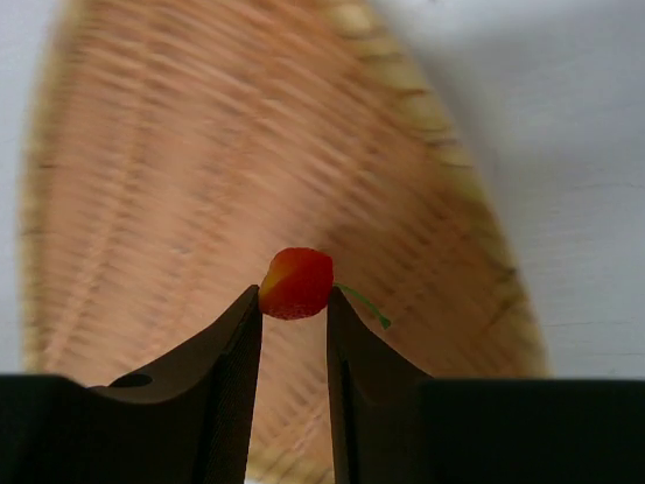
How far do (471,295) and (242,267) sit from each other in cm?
9.2

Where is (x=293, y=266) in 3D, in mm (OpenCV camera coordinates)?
(-9, 7, 133)

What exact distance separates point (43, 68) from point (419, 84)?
0.122m

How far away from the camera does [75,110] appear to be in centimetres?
15.9

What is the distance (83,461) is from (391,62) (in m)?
0.104

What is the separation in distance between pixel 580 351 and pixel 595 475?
16.2 cm

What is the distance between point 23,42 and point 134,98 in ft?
0.205

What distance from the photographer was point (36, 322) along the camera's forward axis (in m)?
0.198

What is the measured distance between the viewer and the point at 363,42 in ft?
0.372

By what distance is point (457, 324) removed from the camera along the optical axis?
0.486ft

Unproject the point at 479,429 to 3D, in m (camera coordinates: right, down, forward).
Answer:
(0.011, 0.013, 0.032)

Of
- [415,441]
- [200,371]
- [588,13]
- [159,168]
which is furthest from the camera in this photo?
[159,168]

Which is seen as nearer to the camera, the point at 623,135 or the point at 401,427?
the point at 401,427

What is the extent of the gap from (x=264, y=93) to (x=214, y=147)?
3.0 centimetres

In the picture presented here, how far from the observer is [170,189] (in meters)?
0.177

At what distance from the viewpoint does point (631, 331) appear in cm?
16.1

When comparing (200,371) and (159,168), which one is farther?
(159,168)

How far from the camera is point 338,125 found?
142 millimetres

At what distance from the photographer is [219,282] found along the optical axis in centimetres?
19.2

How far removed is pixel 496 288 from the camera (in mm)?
126

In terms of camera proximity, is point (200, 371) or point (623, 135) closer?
point (200, 371)

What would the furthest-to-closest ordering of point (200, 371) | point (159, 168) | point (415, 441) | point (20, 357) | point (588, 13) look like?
point (20, 357) → point (159, 168) → point (588, 13) → point (200, 371) → point (415, 441)

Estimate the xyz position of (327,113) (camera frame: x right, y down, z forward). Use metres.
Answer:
(0.001, -0.039, 0.141)
